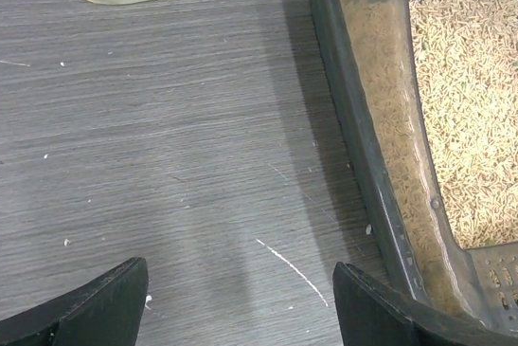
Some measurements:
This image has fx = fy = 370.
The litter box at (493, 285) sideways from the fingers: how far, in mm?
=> 164 mm right, roughly.
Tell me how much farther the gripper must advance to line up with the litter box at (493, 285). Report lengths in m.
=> 0.039 m forward.
